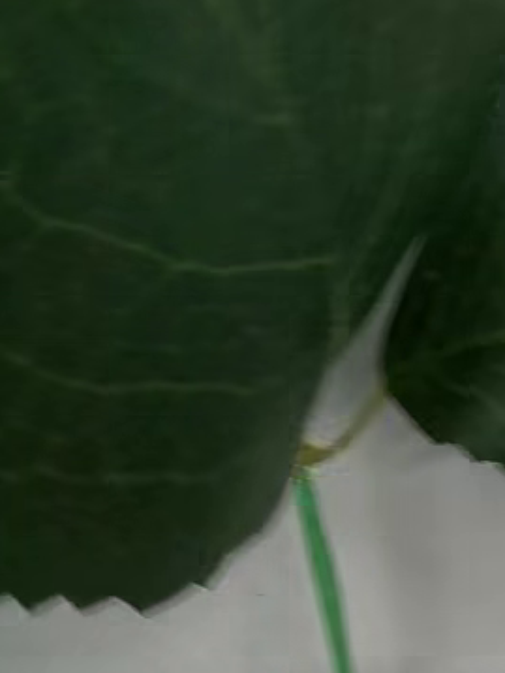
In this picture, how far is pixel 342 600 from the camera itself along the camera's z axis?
144 mm

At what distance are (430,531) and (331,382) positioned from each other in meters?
0.035

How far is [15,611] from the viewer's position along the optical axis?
6.29 inches

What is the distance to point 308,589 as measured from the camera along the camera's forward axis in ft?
0.476

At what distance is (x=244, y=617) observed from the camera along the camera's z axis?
0.487 feet

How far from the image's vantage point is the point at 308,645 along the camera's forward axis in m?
0.146

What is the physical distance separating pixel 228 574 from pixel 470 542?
4.9 cm

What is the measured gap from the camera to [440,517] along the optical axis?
0.452ft

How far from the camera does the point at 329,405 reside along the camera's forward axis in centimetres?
14.0

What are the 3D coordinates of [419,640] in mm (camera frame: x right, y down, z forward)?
(34, 61, 141)

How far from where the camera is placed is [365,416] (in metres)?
0.138

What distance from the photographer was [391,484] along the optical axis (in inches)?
5.48

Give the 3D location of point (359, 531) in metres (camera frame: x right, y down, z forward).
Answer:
(0.021, 0.038, 0.142)

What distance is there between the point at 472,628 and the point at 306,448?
49 mm

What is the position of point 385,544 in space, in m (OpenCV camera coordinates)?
(0.026, 0.041, 0.141)
